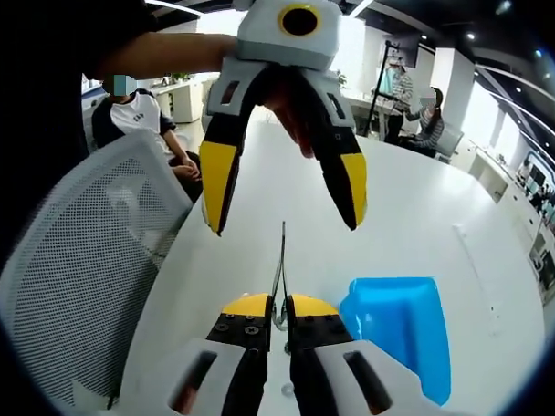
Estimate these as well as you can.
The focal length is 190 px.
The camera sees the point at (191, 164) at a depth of 788 mm.
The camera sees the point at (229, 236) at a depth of 269 mm.
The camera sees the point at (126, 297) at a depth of 173 mm.
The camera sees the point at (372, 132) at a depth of 2060 mm.
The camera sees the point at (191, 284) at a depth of 207 mm.
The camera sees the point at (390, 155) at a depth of 562 mm.
